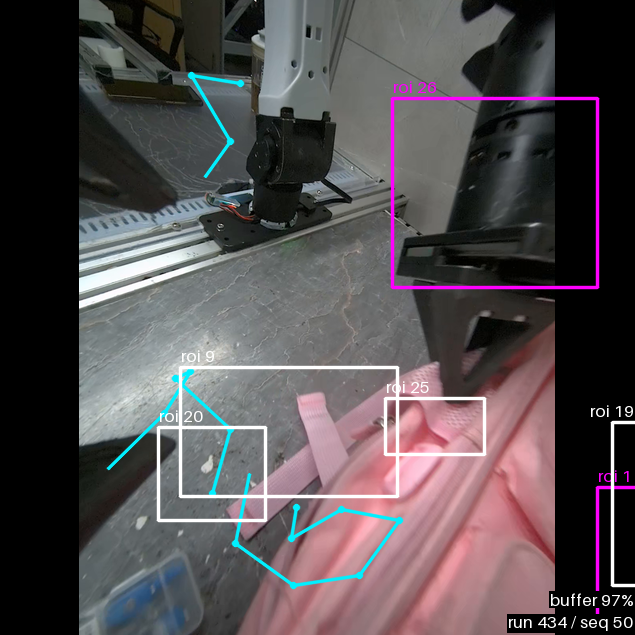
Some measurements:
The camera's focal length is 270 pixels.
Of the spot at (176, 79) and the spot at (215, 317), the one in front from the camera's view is the spot at (215, 317).
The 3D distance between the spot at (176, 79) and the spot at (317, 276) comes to 0.631 metres.
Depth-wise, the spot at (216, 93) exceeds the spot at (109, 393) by 0.414 metres.
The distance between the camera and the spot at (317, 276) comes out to 0.385 metres.
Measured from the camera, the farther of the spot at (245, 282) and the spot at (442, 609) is the spot at (245, 282).
